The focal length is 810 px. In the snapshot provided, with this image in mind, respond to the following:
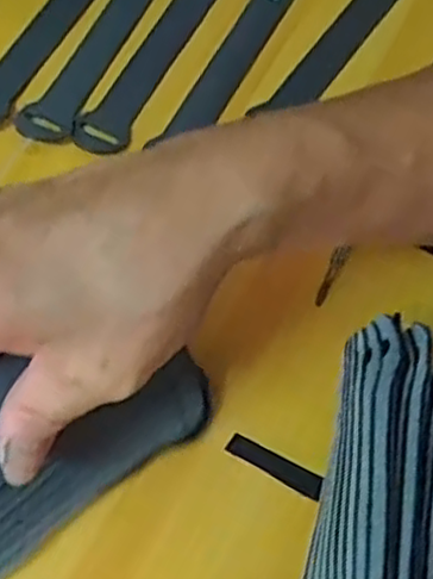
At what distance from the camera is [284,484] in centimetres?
33.0

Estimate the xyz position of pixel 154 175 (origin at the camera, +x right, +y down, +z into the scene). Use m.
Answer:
(-0.018, -0.031, 0.227)

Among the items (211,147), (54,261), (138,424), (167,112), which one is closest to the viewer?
(54,261)

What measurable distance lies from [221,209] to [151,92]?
0.20 meters

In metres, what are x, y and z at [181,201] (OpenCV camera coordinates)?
(-0.010, -0.024, 0.222)

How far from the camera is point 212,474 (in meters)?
0.33

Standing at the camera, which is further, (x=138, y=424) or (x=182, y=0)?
(x=182, y=0)

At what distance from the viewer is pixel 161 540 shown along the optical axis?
31.3 cm

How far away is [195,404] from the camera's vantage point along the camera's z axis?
321mm

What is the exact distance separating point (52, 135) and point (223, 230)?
0.19 meters

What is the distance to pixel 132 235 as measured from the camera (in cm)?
21.5

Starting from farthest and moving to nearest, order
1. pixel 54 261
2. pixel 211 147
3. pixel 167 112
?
pixel 167 112 → pixel 211 147 → pixel 54 261

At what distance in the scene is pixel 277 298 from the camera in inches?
14.46

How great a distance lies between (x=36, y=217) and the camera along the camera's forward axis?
217 mm

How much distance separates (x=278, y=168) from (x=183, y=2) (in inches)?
9.50

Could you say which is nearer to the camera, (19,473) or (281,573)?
(19,473)

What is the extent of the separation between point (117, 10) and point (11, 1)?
0.181 ft

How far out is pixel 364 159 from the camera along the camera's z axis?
9.67 inches

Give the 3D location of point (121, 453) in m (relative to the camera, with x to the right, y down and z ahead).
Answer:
(-0.036, 0.062, 0.304)

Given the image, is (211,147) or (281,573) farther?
(281,573)

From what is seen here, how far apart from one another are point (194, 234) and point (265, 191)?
2.6 cm

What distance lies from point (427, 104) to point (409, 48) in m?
0.41

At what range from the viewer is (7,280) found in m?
0.21
